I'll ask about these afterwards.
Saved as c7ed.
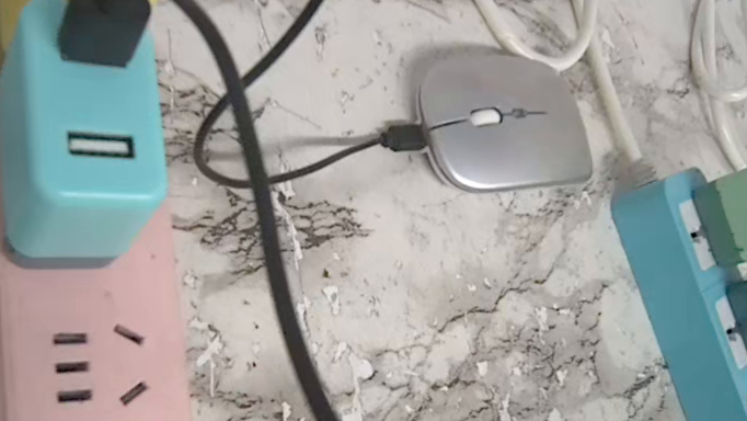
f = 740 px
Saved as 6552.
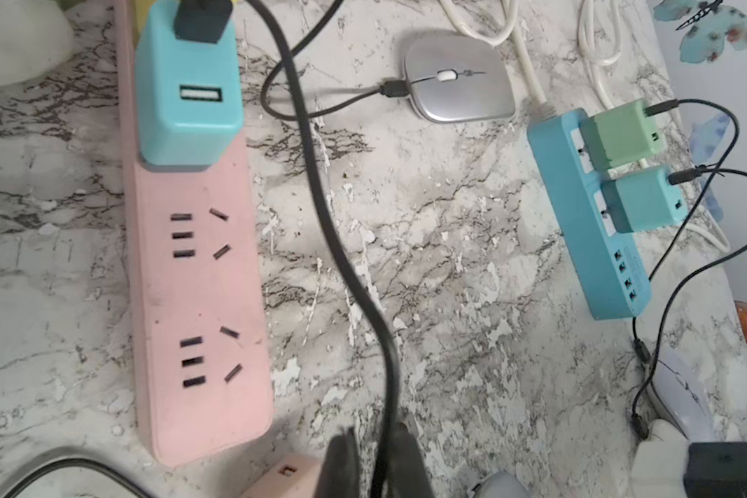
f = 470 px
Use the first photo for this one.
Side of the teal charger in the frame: left.
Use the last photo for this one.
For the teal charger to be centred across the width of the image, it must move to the right.
